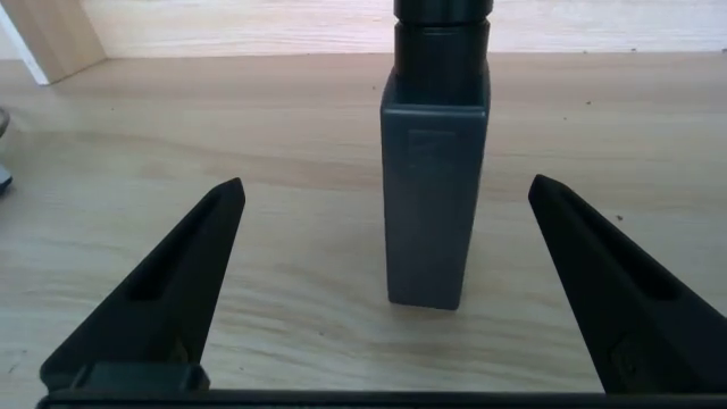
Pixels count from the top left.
Which has more distance from the camera: point x=82, y=364 or point x=81, y=55?
Answer:
point x=81, y=55
Give the 3D distance separating point x=81, y=55 and point x=84, y=353. I need it in cm.
Answer:
63.1 cm
depth from camera for point x=317, y=164
I need it in cm.
Answer:
28.7 cm
